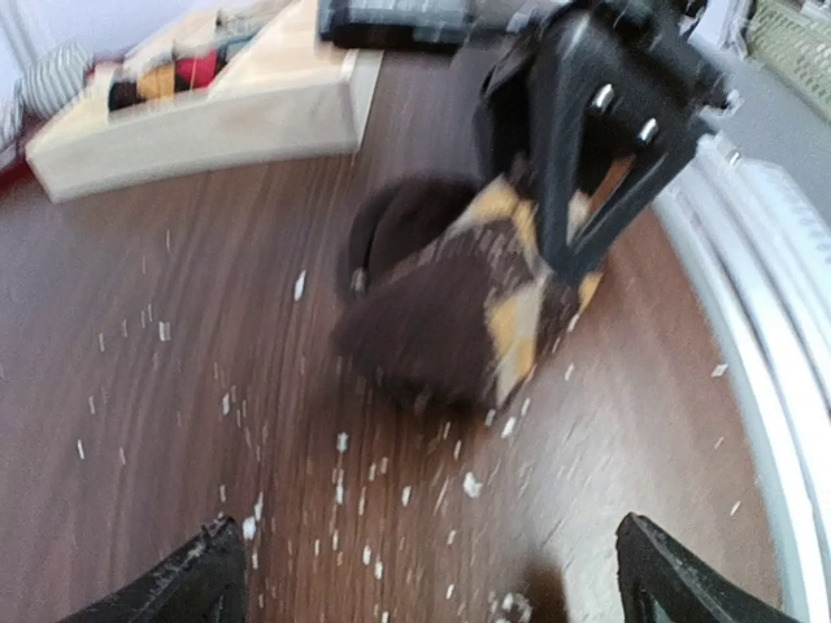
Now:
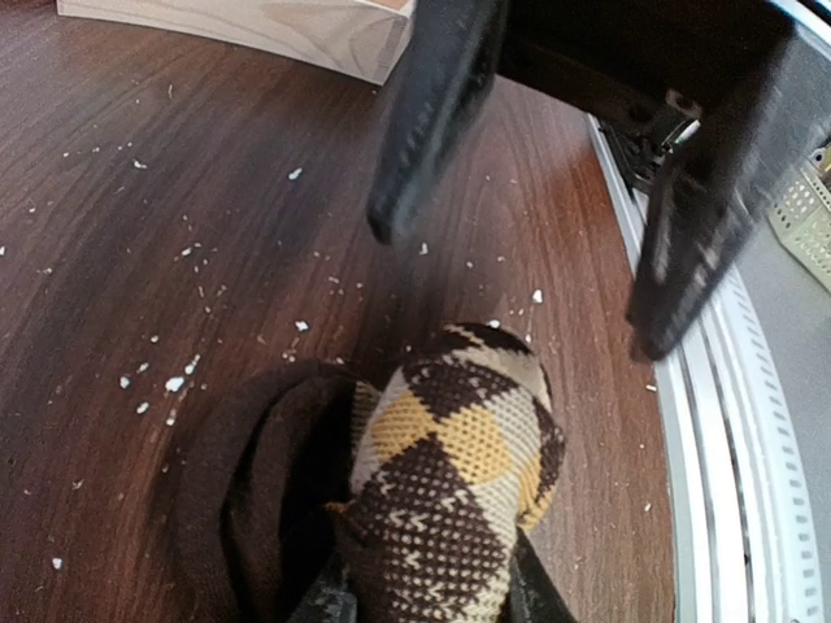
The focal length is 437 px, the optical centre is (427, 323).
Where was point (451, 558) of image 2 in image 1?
moved
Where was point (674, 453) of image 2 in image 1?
[761, 428]
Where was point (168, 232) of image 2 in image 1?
[206, 386]
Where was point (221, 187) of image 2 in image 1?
[238, 325]
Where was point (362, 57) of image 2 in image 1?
[328, 135]
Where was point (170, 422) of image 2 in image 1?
[255, 558]
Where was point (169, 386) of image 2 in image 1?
[245, 527]
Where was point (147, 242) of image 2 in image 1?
[191, 402]
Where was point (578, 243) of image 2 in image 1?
hidden
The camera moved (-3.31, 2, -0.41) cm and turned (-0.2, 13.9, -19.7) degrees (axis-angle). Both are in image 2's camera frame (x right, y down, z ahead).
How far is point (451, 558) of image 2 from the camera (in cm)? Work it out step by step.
Match in image 1: it moved, so can't triangulate
Estimated depth ≈ 6.4 cm
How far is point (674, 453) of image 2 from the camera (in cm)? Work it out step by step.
Match in image 1: (761, 428)
Lens distortion: too large to triangulate
Estimated depth ≈ 16.4 cm
